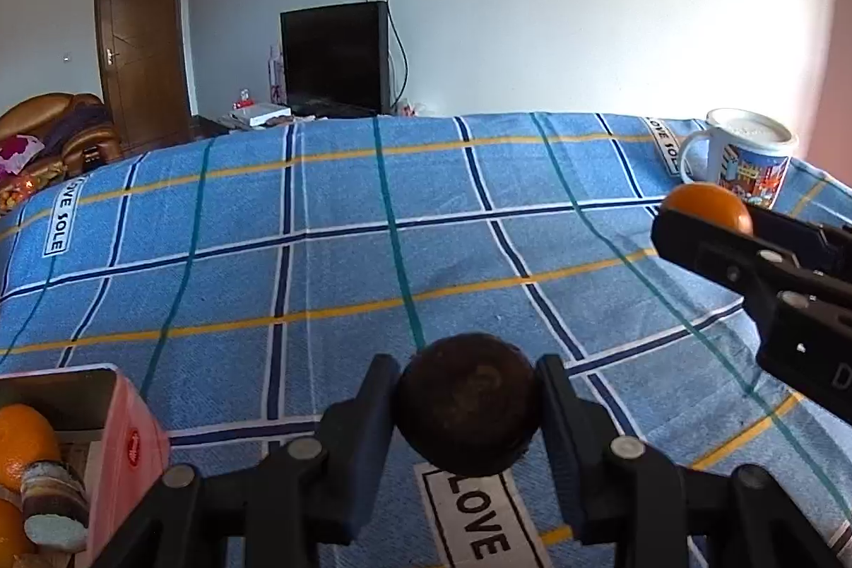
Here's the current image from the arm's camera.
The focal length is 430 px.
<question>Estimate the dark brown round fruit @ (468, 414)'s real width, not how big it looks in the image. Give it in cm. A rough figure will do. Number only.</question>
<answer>4</answer>
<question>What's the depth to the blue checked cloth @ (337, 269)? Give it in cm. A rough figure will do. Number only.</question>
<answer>28</answer>
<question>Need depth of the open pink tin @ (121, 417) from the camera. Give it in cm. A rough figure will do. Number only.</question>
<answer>12</answer>
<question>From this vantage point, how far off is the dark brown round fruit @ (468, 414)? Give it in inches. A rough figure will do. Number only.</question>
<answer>4</answer>
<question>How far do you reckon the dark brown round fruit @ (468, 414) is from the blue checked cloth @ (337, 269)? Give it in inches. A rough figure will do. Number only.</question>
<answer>8</answer>
